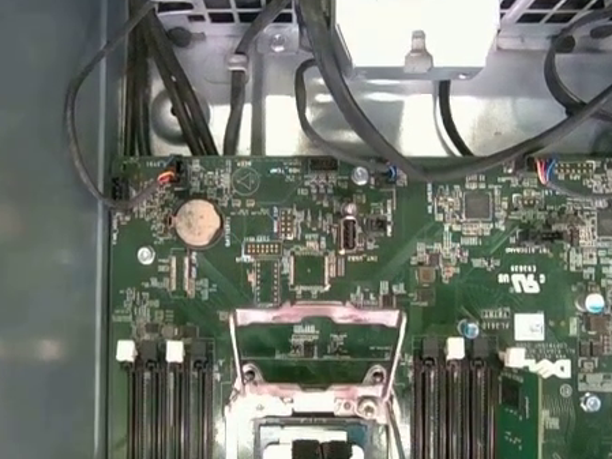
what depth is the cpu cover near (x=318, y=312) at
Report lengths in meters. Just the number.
0.232
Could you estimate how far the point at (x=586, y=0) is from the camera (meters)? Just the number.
0.233
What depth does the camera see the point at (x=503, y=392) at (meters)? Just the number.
0.222
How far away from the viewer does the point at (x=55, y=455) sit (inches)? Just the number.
7.3
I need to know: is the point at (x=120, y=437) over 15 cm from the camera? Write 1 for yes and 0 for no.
1
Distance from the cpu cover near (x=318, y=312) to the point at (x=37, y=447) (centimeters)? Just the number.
11.8
